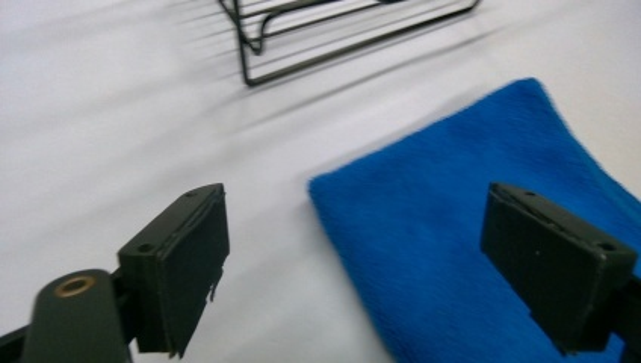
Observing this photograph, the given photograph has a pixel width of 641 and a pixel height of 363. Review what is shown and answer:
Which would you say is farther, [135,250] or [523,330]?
[523,330]

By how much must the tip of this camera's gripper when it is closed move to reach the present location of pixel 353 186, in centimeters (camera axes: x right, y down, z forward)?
(0.7, -0.5, 5.3)

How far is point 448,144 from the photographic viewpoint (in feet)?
0.585

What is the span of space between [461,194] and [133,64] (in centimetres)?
20.0

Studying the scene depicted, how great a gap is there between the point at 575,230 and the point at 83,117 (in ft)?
0.695

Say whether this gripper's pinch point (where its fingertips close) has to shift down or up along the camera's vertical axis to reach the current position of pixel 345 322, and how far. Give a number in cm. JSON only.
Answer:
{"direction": "down", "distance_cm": 5.5}

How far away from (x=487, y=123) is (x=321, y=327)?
13.9 centimetres

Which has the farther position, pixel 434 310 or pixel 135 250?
pixel 434 310

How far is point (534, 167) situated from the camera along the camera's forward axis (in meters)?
0.178

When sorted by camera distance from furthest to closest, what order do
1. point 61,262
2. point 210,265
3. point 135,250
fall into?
1. point 61,262
2. point 210,265
3. point 135,250

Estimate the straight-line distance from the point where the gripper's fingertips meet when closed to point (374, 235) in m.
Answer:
0.052

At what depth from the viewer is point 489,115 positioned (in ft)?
0.596

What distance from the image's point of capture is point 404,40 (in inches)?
9.28

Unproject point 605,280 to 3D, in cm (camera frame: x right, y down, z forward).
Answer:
(5.4, 1.9, 6.2)

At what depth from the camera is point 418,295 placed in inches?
5.87

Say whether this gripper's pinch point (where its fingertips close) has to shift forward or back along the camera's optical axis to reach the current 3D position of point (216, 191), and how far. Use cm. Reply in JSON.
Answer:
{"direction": "back", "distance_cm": 2.1}

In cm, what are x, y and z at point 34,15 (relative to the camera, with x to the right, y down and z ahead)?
(-17.4, -10.1, 19.8)

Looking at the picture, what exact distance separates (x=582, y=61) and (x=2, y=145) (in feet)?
1.241

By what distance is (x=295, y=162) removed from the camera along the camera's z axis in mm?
177

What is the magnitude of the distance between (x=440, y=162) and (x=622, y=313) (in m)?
0.118

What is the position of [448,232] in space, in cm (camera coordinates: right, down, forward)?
(6.3, 2.5, 16.3)

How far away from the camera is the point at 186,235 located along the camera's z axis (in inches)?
2.79

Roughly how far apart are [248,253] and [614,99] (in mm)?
277

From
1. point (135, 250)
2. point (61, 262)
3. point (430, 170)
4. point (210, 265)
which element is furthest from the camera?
point (430, 170)

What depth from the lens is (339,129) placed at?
191 millimetres

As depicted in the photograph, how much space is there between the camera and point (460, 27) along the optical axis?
25.1 cm

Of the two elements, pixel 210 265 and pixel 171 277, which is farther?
pixel 210 265
